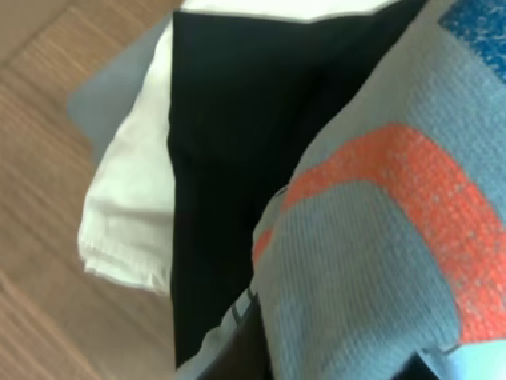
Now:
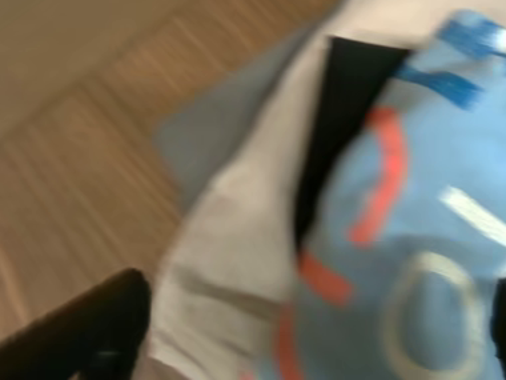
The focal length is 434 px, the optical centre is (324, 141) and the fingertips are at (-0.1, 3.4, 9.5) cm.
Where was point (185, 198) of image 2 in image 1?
[97, 153]
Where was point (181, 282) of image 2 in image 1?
[100, 209]
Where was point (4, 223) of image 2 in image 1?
out of view
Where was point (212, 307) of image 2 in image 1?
[125, 223]
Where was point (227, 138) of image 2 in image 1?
[125, 100]
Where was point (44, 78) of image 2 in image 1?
out of view
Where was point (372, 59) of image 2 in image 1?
[211, 26]
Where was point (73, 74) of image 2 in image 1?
out of view
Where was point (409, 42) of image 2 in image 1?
[244, 9]
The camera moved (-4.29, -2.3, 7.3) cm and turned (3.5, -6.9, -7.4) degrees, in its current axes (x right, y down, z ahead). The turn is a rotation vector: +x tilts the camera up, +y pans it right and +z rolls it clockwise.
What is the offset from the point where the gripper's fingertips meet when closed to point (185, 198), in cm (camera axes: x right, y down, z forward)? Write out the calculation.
In image 1: (97, 153)
Lens distortion: small
With the camera's turn undone = (97, 153) rotated by (-3.5, 6.9, 7.4) degrees = (158, 154)
Disparity in y = 154 - 198 = -44 px
Pixels from centre = 154 - 141 = 13 px
Depth = (focal length * move down - pixels from centre * move ahead) / disparity = (434 * (-2.3) - 13 * 7.3) / (-44) = (-998.2 - 94.9) / (-44) = -1093.1 / (-44) = 24.8 cm
Right of the camera = (x - centre x) * depth / focal length = (185 - 324) * 24.8 / 434 = -7.9 cm
Down from the camera = (y - centre y) * depth / focal length = (198 - 141) * 24.8 / 434 = 3.3 cm
From the fingertips = (right, down, depth) - fingertips = (-7.9, 3.3, 24.8) - (-0.1, 3.4, 9.5) = (-7.8, -0.1, 15.3) cm
Between the fingers? no
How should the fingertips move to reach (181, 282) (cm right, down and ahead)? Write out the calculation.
In image 1: (100, 209)
Lens distortion: small
With the camera's turn undone = (100, 209) rotated by (-3.5, 6.9, 7.4) degrees = (153, 207)
Disparity in y = 207 - 282 = -75 px
Pixels from centre = 207 - 141 = 66 px
Depth = (focal length * move down - pixels from centre * move ahead) / disparity = (434 * (-2.3) - 66 * 7.3) / (-75) = (-998.2 - 481.8) / (-75) = -1480 / (-75) = 19.7 cm
Right of the camera = (x - centre x) * depth / focal length = (181 - 324) * 19.7 / 434 = -6.5 cm
Down from the camera = (y - centre y) * depth / focal length = (282 - 141) * 19.7 / 434 = 6.4 cm
From the fingertips = (right, down, depth) - fingertips = (-6.5, 6.4, 19.7) - (-0.1, 3.4, 9.5) = (-6.4, 3.0, 10.2) cm
Between the fingers? no
